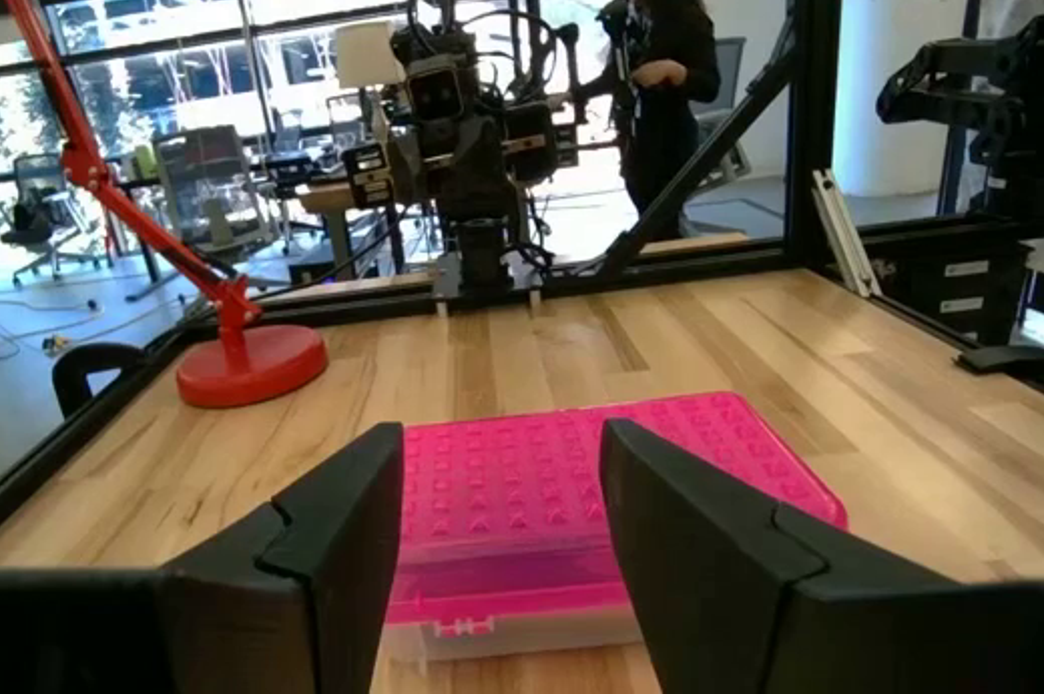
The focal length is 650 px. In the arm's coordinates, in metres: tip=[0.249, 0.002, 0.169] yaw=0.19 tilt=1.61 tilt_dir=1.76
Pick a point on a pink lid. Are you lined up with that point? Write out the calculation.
Pink lid: at (506, 540)
Where the gripper would land, going straight down: below the image
Gap right in the image ≈ 0.000 m
Gap up in the image ≈ 0.136 m
Image right, in the arm's axes = (cos(yaw), sin(yaw)) = (cos(0.19), sin(0.19)) = (0.982, 0.189)
Image up, in the arm's axes = (-sin(yaw), cos(yaw)) = (-0.189, 0.982)
Move = gap right × image right + gap up × image up = 0.000 × (0.982, 0.189) + 0.136 × (-0.189, 0.982) = (-0.026, 0.134) m
Goal = tip + move = (0.249, 0.002) + (-0.026, 0.134) = (0.223, 0.136) m
Length of the move = √((-0.026)² + 0.134²) = 0.136 m
Lined up (within 0.02 m)? 0.136 ≥ 0.02, so no
